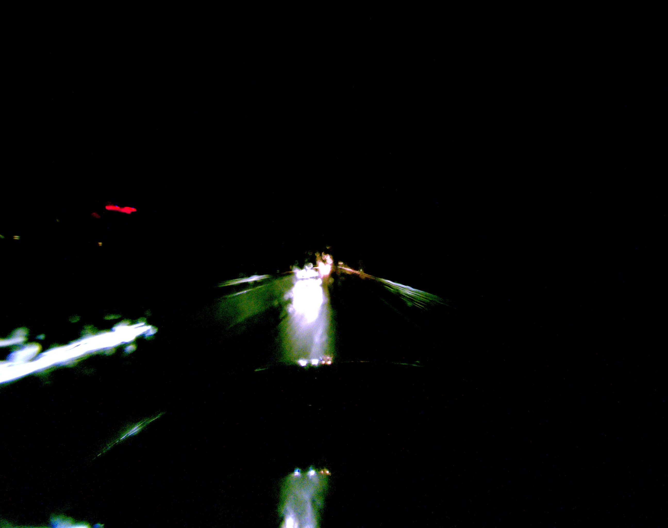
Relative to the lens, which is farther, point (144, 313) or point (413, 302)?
point (413, 302)

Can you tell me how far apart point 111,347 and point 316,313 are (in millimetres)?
5217

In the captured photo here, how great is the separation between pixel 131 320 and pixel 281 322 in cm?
356

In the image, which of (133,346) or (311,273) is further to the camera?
(311,273)

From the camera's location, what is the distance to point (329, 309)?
853cm

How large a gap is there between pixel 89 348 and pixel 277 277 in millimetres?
22936

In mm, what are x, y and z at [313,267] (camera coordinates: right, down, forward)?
(-2709, 574, 26669)

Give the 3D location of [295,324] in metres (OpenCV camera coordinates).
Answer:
(-1.15, 1.62, 6.60)

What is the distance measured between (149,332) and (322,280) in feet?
75.1

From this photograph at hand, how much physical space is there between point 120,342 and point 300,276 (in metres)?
23.2

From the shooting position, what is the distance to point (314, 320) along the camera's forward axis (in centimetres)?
701

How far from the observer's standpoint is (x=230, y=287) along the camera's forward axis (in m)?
6.37

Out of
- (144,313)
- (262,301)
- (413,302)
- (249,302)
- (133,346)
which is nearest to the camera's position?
(133,346)

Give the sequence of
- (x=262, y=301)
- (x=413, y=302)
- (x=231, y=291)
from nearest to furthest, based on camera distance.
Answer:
(x=231, y=291) < (x=413, y=302) < (x=262, y=301)

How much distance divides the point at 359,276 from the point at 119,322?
2389 cm

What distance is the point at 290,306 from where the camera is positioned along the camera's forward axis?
372 inches

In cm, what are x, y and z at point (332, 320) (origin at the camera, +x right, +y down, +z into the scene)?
(-18, 158, 691)

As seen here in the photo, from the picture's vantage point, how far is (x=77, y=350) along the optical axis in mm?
3300

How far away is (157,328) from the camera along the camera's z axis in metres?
3.63

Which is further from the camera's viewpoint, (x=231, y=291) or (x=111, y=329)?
(x=231, y=291)

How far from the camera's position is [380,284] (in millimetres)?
14964

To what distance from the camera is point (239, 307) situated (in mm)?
6530

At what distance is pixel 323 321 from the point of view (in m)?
6.80
